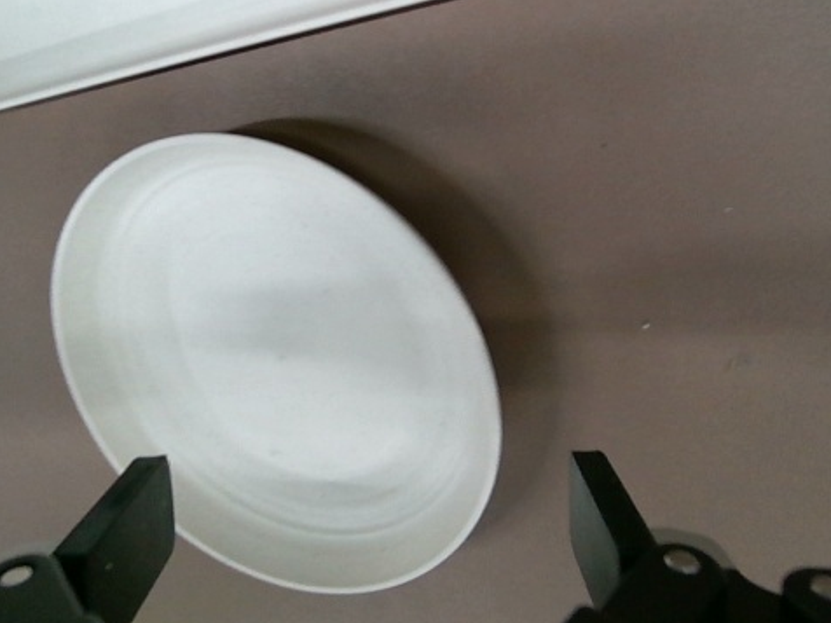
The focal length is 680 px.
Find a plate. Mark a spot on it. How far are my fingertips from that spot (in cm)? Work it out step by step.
Where the fingertips would meet: at (371, 465), depth ≈ 16.4 cm
Plate: at (262, 330), depth ≈ 28.1 cm
Forward = object depth − fingertip depth = 28.1 − 16.4 = 11.7 cm
Right of the fingertips ≈ -5.3 cm
Down from the fingertips ≈ -1.3 cm
Distance = √(forward² + right² + down²) = √(11.7² + (-5.3)² + (-1.3)²) = 12.9 cm
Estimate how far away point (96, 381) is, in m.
0.307
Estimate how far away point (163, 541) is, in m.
0.144
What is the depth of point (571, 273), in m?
0.226
